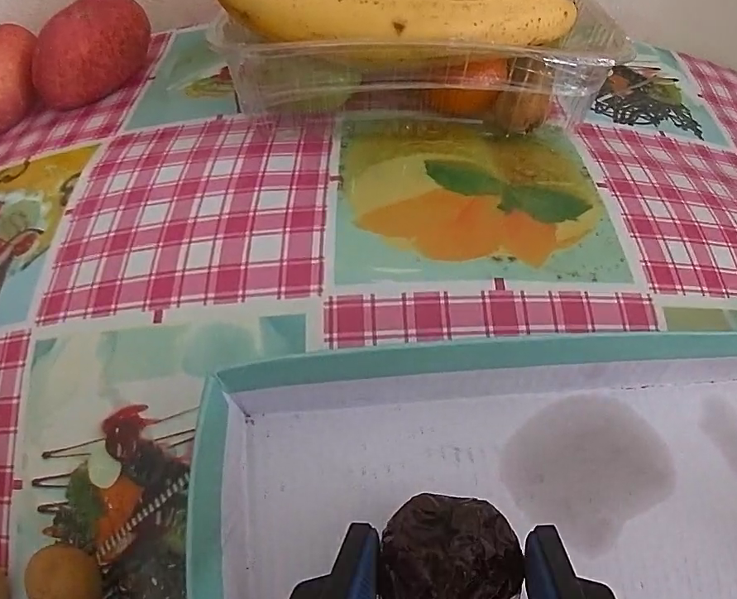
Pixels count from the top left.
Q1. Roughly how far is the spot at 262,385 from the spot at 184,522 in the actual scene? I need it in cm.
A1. 5.1

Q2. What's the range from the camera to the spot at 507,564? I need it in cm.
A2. 9.8

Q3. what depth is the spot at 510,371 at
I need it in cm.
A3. 14.7

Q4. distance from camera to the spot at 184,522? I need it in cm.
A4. 14.0

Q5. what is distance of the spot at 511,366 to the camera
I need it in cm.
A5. 14.4

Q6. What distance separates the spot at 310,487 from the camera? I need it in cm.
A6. 14.1

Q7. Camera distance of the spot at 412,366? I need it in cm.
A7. 14.2

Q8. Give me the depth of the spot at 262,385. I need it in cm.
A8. 14.0

